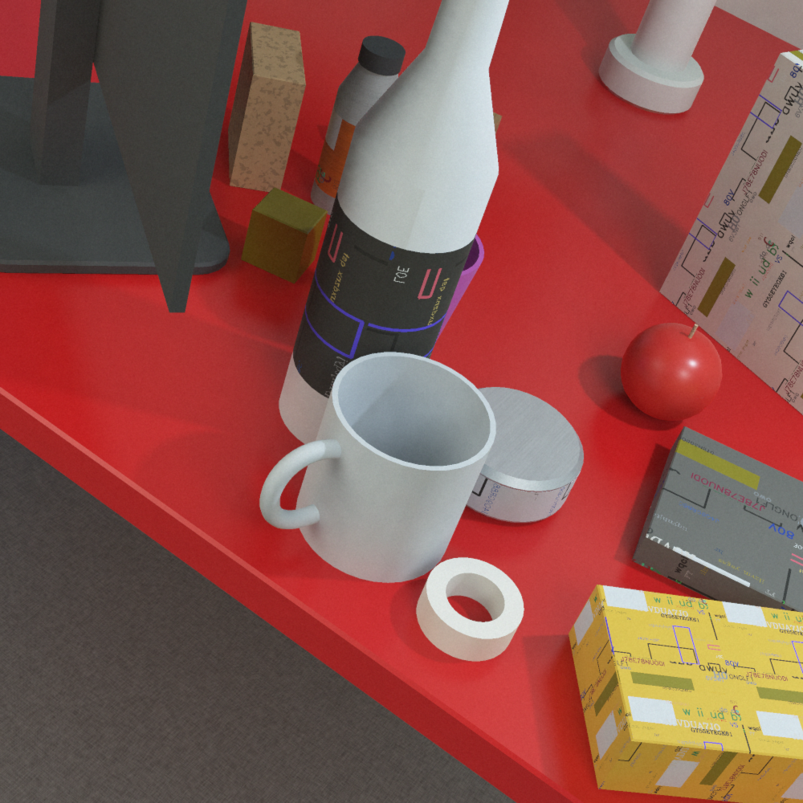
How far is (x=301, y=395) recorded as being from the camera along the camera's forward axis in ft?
2.34

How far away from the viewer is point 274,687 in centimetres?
155.1

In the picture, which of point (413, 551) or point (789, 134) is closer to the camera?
point (413, 551)

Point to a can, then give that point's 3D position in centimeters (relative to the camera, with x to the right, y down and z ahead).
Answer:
(526, 459), at (7.1, 3.3, 71.4)

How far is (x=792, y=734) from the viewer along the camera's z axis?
606mm

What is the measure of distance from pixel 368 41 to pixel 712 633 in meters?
0.45

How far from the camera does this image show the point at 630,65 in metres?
1.16

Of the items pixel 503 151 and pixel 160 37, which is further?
pixel 503 151

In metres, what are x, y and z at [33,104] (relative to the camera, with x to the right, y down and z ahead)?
(-0.245, -0.198, 0.838)

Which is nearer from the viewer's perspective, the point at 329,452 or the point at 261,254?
the point at 329,452

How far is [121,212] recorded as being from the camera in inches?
32.53

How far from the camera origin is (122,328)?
757mm

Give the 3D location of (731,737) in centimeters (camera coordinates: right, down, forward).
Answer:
(15.6, 15.9, 59.4)

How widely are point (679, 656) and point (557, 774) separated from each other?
0.08 meters

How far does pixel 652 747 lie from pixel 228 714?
1.00 meters

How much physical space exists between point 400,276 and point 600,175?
0.47 meters

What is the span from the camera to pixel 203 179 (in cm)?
57.7

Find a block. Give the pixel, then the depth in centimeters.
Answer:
(283, 234), 81.5 centimeters

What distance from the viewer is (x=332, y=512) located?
646 mm
